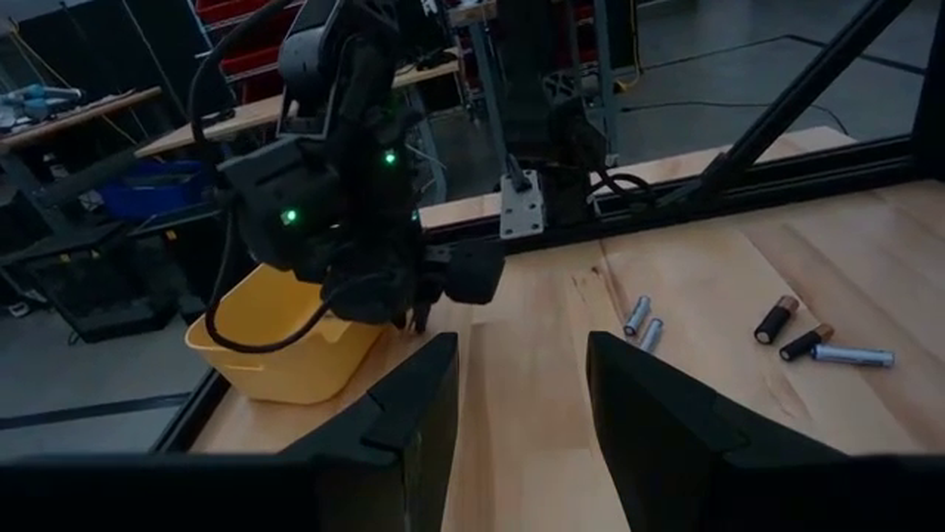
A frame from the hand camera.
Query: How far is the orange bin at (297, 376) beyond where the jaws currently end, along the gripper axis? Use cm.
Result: 24.1 cm
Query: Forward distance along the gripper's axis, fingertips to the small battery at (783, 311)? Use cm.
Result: 23.4 cm
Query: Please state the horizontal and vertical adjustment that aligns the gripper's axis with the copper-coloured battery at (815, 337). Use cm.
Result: Right: 23.1 cm; down: 10.4 cm
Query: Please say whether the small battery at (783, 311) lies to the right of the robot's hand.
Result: Yes
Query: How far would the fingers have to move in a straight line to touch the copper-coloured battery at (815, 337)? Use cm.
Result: 32.5 cm
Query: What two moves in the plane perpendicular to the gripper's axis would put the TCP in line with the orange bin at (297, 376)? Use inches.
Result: Left: 6.2 in; down: 6.3 in
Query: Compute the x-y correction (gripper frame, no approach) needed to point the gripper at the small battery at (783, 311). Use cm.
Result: Right: 22.3 cm; down: 9.7 cm
